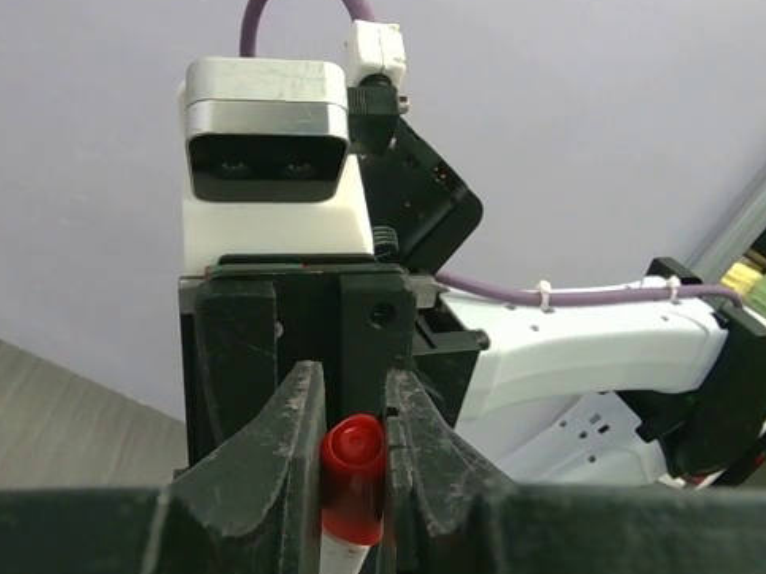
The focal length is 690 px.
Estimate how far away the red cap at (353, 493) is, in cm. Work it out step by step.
Actual size ≈ 2.4 cm
Opposite edges: (353, 416), (353, 543)
Size in the image = 543 − 416 = 127 px
Depth = focal length × actual size ÷ size in the image = 690 × 2.4 ÷ 127 = 13.0 cm
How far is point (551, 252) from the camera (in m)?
0.726
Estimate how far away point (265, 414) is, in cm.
11.0
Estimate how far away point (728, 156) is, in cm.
69.9
